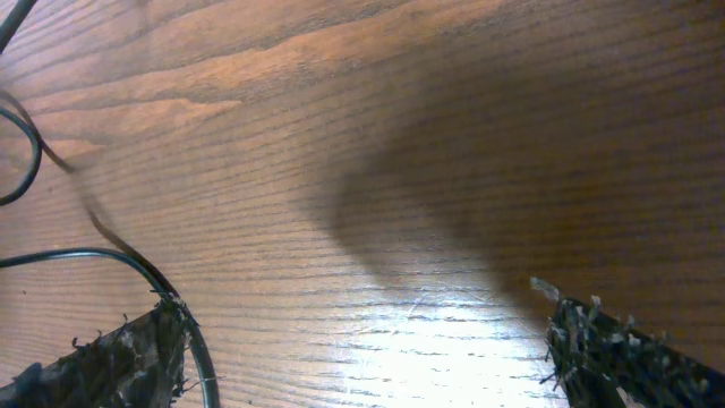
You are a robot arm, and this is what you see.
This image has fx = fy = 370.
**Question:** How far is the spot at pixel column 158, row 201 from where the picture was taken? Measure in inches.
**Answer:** ~7.2 in

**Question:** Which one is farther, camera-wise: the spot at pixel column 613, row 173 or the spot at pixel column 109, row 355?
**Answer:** the spot at pixel column 613, row 173

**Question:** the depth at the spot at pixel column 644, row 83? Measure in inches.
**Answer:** ~3.8 in

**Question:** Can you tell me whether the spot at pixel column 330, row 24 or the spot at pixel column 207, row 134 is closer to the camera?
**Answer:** the spot at pixel column 330, row 24

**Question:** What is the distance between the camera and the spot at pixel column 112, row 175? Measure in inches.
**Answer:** ~7.8 in

